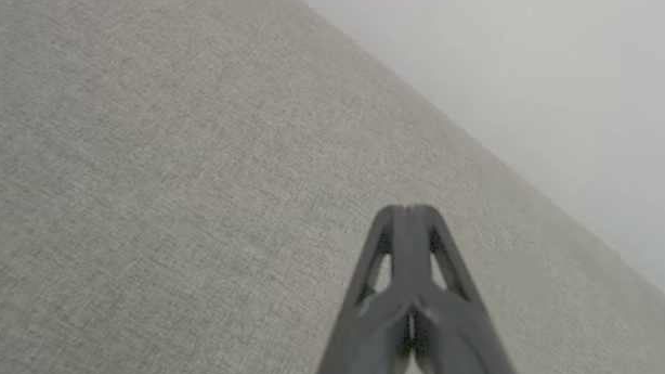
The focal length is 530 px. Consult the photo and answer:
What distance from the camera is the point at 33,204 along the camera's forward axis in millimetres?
201

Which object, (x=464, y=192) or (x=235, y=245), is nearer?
(x=235, y=245)

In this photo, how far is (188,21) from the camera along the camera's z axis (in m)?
0.318

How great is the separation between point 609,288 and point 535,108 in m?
0.278

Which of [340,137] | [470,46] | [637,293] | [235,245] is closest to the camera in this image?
[235,245]

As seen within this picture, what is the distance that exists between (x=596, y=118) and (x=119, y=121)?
55.8cm

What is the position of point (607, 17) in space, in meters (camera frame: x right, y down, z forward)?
(0.300, -0.186, 0.538)

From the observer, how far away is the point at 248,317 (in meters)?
0.219

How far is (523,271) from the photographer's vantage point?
13.56 inches

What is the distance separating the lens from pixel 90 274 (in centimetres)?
19.9

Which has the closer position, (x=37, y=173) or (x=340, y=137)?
(x=37, y=173)

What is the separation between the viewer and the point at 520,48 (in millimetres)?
581

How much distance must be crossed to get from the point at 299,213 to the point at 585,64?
0.463 meters

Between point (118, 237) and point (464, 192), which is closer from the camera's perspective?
point (118, 237)

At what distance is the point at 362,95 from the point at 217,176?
15.6cm

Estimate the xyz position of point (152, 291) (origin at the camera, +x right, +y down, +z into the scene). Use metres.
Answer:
(-0.064, 0.037, 0.206)

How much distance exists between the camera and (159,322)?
0.201m

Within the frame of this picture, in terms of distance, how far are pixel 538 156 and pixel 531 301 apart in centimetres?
37.8

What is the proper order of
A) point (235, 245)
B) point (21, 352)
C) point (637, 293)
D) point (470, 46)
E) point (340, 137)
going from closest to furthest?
1. point (21, 352)
2. point (235, 245)
3. point (340, 137)
4. point (637, 293)
5. point (470, 46)

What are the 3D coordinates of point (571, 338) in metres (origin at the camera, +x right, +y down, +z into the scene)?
(0.148, 0.095, 0.325)

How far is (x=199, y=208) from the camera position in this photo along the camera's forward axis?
0.237 m

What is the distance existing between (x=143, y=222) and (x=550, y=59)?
1.673 feet

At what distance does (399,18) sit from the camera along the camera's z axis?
589 millimetres
